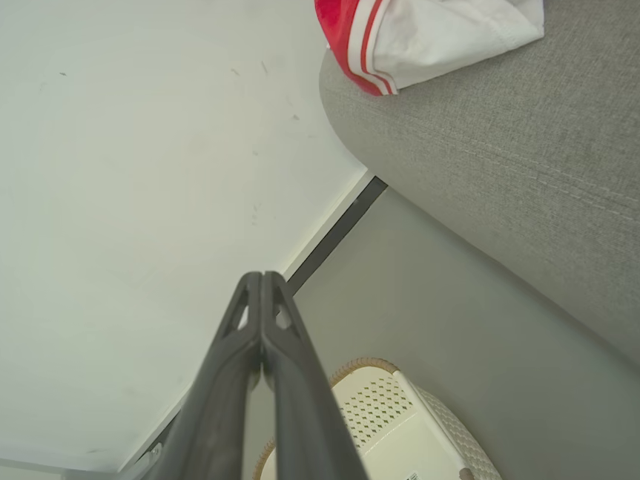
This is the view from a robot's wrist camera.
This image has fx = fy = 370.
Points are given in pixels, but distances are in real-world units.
Any idea how far the point at <395, 163> is from the point at <575, 440>? Answer: ~354mm
Compute the norm of the vector from the point at <342, 122> to the point at <451, 287>. Answer: ~308mm
Tell me whether the point at <395, 163> is closer to the camera than the point at <78, 464>. (Y/N) Answer: Y
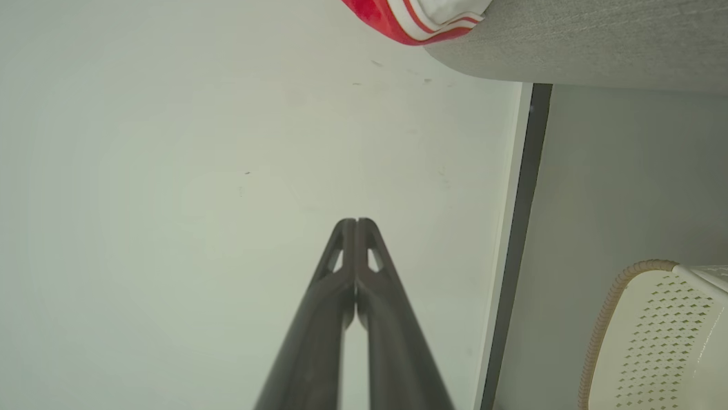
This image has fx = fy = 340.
Any idea how far the point at <440, 344> is from the point at <593, 284>? Answer: ~416mm
Compute the norm of the vector from the point at <515, 296> to the point at <640, 339>. Answer: ~438mm
Tell me whether the point at <477, 101> is closer to the camera than the point at <562, 58>. (Y/N) Answer: N
